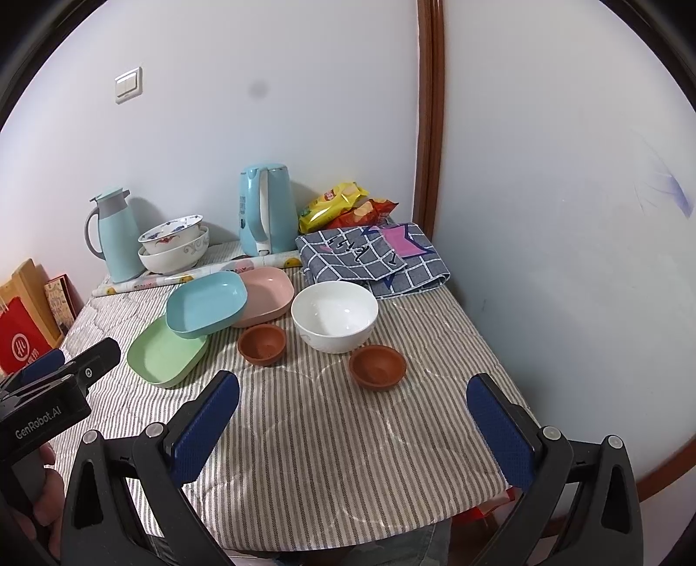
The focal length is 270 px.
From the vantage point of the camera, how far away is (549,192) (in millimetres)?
325

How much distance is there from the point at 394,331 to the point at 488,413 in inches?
13.12

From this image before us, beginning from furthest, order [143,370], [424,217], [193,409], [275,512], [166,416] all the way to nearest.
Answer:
[424,217]
[143,370]
[166,416]
[275,512]
[193,409]

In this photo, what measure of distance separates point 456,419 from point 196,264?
63.6 cm

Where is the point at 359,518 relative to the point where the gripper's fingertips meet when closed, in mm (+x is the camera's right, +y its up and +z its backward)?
(5, -186, -72)

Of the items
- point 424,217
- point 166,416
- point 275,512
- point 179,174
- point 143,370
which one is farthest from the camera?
point 424,217

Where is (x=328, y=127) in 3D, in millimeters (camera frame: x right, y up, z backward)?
(-63, 431, -583)

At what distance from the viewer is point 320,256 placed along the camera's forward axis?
482mm

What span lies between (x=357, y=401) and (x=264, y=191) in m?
0.43

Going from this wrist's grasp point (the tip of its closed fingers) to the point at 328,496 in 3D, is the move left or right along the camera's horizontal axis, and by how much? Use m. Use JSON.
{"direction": "left", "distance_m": 0.027}

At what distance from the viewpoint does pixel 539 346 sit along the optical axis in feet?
1.33

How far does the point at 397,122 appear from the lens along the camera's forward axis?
0.61 m

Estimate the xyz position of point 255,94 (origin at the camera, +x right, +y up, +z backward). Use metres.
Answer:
(-0.239, 0.495, -0.486)

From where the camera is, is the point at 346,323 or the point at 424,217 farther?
the point at 424,217

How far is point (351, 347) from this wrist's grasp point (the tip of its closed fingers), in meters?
0.22

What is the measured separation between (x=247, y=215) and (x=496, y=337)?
1.907 feet

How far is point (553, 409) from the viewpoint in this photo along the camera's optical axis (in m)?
0.36

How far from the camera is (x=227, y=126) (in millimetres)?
515

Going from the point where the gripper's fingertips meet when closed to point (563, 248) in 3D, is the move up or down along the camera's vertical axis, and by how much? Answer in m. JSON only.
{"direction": "up", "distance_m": 0.113}

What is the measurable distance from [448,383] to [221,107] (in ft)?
2.48

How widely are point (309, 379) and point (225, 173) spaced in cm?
56.1

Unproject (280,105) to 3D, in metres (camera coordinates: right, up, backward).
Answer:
(-0.179, 0.472, -0.520)

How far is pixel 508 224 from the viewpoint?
448 mm

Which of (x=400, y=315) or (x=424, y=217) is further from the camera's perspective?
(x=424, y=217)

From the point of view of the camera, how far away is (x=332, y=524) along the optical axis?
0.20 meters

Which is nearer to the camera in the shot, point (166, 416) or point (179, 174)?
point (166, 416)

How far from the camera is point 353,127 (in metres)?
0.59
